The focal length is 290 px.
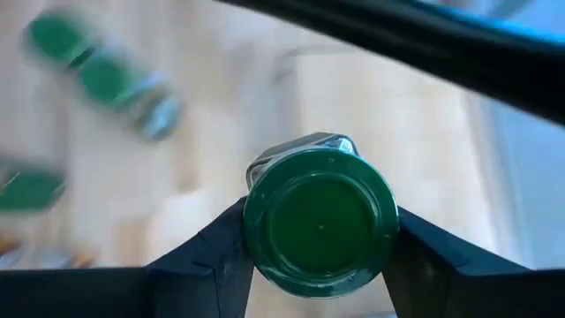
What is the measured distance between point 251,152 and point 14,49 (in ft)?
0.94

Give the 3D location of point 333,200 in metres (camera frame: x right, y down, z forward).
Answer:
(0.013, 0.011, 0.079)

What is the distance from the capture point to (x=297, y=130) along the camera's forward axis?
27.9 cm

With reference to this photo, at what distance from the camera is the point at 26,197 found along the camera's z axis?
0.26 meters

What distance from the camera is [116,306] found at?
36 millimetres

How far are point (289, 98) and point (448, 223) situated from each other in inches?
7.68

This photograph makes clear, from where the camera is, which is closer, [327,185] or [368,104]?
[327,185]

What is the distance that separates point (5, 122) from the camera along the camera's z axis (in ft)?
0.98

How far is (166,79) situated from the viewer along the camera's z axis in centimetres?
32.3

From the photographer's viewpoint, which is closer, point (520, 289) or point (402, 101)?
point (520, 289)

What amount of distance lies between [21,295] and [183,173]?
0.28m

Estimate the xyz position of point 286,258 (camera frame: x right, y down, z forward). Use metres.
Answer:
(0.000, 0.027, 0.080)

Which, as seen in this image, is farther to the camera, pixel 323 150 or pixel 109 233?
pixel 109 233

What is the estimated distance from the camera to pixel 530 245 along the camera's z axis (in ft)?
1.17

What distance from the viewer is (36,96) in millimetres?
308

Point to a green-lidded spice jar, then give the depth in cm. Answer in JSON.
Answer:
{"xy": [320, 224], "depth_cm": 8.0}

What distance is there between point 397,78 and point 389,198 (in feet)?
0.82

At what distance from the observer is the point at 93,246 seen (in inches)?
11.34
